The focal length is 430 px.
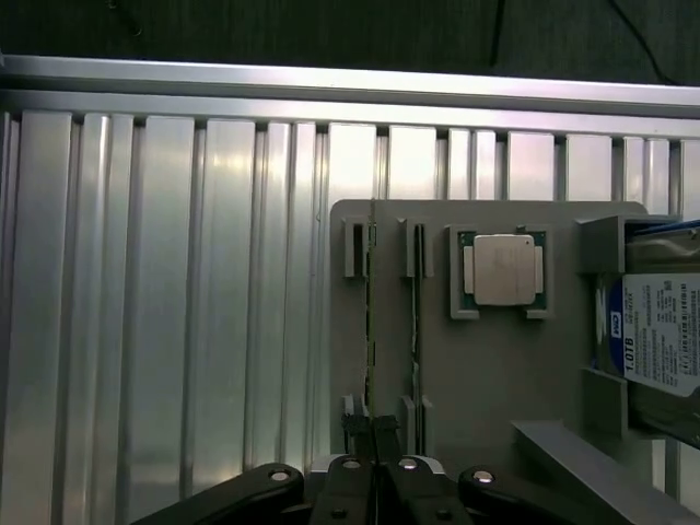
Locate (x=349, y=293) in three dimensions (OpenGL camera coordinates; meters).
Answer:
(0.000, -0.016, -0.273)

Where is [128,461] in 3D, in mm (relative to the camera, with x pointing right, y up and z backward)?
(-141, -124, -273)

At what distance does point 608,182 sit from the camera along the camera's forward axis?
287 mm

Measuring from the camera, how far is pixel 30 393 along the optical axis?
270 mm

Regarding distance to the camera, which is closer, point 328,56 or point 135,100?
point 135,100

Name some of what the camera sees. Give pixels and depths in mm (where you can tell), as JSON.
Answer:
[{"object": "grey holder", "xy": [492, 372], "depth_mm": 272}, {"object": "square silver processor", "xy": [502, 271], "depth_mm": 262}, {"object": "ram", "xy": [370, 318]}, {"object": "ribbed metal desk", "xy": [164, 273], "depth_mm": 275}, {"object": "hard drive", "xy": [663, 340], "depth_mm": 215}]

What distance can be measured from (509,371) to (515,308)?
40 millimetres

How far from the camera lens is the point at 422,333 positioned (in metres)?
0.270

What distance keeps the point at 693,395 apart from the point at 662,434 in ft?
0.136

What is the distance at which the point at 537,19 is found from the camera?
118.4cm

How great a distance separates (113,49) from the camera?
111.8 cm

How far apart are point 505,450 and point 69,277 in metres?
0.300

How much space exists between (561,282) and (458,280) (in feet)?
0.232

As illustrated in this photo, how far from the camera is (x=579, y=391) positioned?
275mm

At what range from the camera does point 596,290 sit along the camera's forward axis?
0.271 meters

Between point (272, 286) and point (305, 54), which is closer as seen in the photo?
point (272, 286)

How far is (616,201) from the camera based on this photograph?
0.925ft

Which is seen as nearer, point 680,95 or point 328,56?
point 680,95
